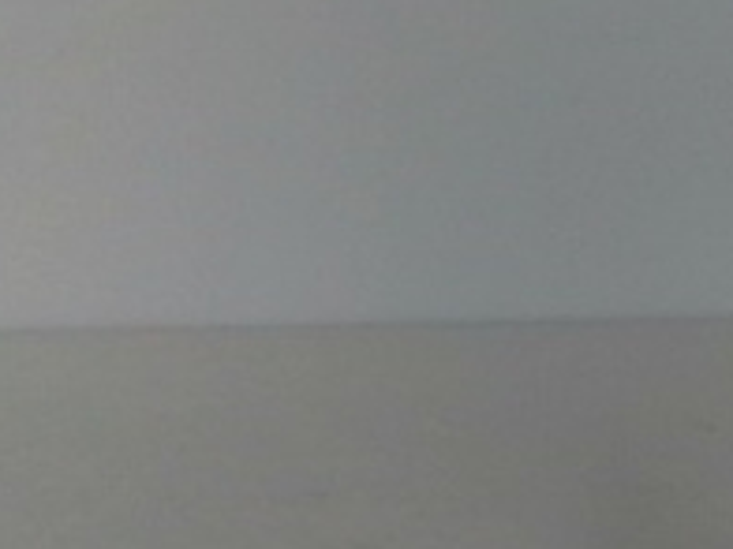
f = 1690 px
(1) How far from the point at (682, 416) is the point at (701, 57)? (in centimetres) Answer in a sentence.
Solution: distance from the point at (701, 57) to the point at (682, 416) is roughly 13.6 centimetres
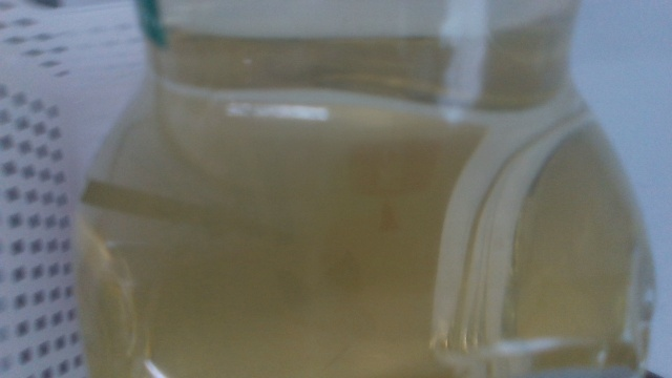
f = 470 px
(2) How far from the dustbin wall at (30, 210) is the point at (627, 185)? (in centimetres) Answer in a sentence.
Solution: distance from the point at (627, 185) to the dustbin wall at (30, 210) is roughly 38.3 centimetres
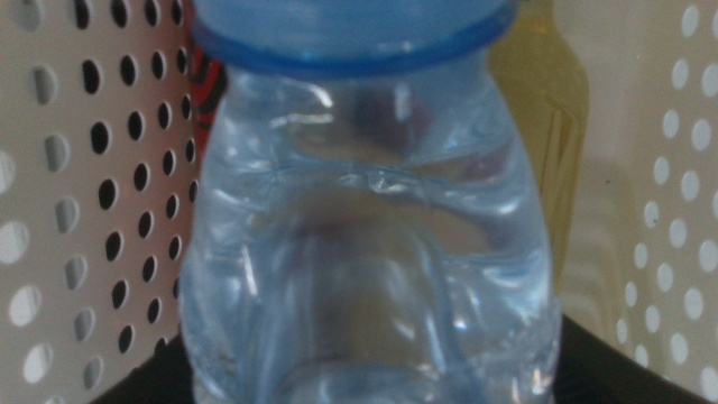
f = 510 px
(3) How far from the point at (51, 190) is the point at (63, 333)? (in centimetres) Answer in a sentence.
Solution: distance from the point at (63, 333) to the point at (51, 190) is roughly 4.1 centimetres
